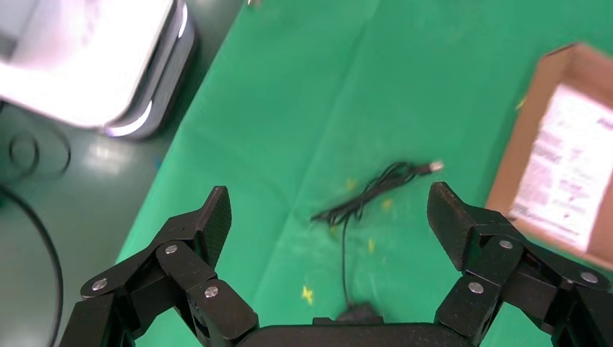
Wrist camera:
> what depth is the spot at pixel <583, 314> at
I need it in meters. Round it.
approx. 0.08 meters
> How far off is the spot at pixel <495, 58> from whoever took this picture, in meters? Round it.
approx. 0.43 meters
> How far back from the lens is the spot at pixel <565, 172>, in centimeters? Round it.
approx. 44 centimeters
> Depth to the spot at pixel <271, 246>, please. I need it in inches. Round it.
approx. 15 inches
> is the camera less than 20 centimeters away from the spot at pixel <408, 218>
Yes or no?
no
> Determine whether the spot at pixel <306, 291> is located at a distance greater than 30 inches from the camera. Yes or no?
no
